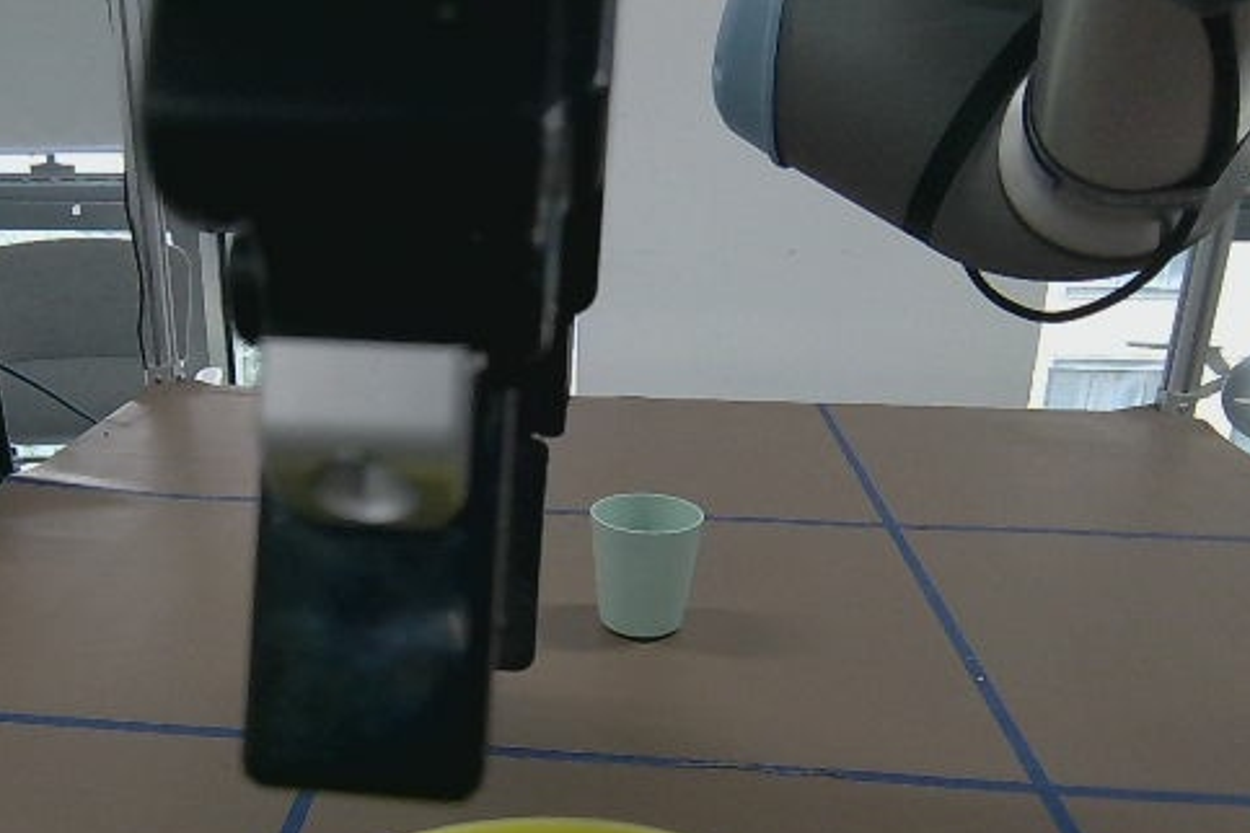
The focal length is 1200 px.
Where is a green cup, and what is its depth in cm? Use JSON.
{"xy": [645, 534], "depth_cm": 79.5}
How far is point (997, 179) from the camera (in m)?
0.379
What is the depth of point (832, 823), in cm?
62.8
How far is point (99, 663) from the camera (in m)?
0.792
